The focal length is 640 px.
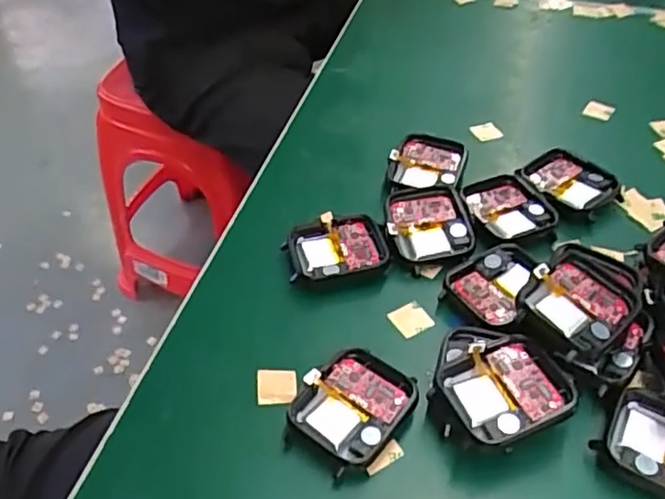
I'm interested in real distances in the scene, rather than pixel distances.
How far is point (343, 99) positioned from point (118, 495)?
0.869 ft

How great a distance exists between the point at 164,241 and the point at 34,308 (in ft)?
0.95

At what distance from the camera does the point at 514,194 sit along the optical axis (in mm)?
318

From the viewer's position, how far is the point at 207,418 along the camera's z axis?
24.6 cm

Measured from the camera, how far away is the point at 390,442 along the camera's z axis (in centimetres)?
23.0

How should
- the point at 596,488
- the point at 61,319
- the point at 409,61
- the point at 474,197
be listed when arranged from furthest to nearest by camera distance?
the point at 61,319, the point at 409,61, the point at 474,197, the point at 596,488

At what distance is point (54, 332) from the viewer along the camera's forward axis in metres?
1.16

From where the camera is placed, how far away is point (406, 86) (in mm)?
420

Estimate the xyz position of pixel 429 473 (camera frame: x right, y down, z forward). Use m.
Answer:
(0.035, 0.080, 0.227)

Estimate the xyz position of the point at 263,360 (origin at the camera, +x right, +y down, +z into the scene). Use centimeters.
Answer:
(-2.8, 4.6, 26.2)

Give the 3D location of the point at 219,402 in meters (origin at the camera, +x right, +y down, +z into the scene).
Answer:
(-0.045, 0.060, 0.251)

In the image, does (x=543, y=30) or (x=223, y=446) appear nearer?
(x=223, y=446)

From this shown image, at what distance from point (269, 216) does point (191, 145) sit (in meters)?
0.60

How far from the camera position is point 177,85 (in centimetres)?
86.3

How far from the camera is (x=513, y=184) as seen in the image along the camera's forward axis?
32.2cm

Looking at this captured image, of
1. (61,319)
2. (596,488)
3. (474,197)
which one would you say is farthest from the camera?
(61,319)

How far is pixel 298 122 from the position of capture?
389 millimetres

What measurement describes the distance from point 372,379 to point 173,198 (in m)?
1.19

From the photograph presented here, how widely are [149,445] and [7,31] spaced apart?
232.7 centimetres

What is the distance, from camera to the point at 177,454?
23.4cm

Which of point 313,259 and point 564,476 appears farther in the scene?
point 313,259

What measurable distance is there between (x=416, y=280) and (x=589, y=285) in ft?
0.24
